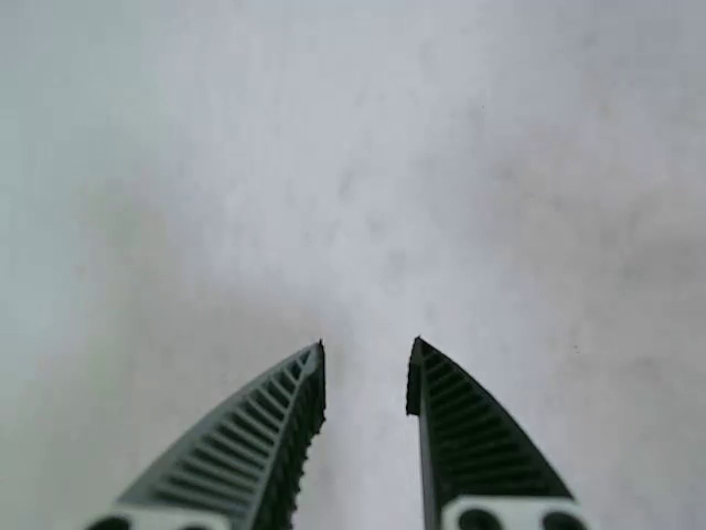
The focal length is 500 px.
How much distance separates the camera from pixel column 27, row 498? A rough figure will do.
17 cm, roughly.
camera to pixel column 67, row 359 distance pls
A rough figure will do.
The camera is 17 cm from pixel column 67, row 359.
Can you tell me which is farther away, pixel column 183, row 184 or pixel column 660, row 204?
Pixel column 183, row 184 is further.
distance from camera to pixel column 634, row 414? A rough figure will do.
Its depth is about 14 cm.
Estimate the true distance between pixel column 660, row 204 and pixel column 28, row 300. A rough figure will do.
approx 21 cm
So how far away from us is pixel column 399, row 274 in this picture? A rough figure will do.
16 cm, roughly.
Looking at this photo, what's the depth of pixel column 28, row 300? A rough figure will do.
Somewhere near 18 cm.
